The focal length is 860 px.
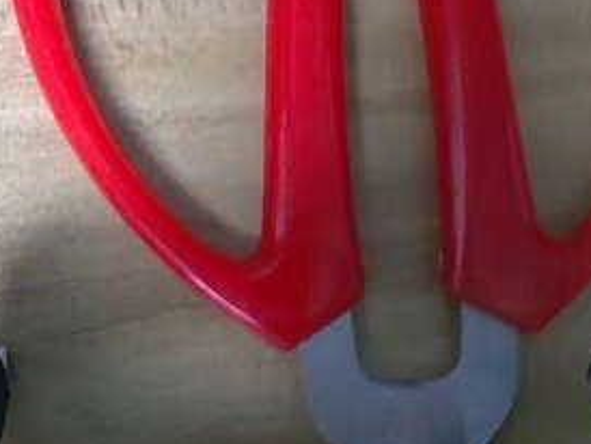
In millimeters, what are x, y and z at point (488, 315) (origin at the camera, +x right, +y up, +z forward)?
(24, -12, 107)

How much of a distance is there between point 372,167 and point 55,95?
0.04 meters

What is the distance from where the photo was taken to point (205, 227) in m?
0.11

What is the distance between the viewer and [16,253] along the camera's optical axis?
106 millimetres

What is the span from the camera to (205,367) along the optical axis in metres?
0.11

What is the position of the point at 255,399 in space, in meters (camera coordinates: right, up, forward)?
(-0.005, -0.023, 0.109)

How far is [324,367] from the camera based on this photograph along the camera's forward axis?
0.345 feet

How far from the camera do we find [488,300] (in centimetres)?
10.6

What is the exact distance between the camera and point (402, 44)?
4.50 inches

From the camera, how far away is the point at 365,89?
0.11 m

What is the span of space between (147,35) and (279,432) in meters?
0.05

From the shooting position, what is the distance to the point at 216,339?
10.9cm

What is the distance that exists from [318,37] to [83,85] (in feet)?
0.10

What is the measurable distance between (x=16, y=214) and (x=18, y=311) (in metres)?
0.01

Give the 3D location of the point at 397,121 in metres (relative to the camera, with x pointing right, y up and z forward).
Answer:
(0.013, 0.013, 0.113)

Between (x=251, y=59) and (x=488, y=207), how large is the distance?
0.116 ft

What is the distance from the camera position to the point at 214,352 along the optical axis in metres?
0.11
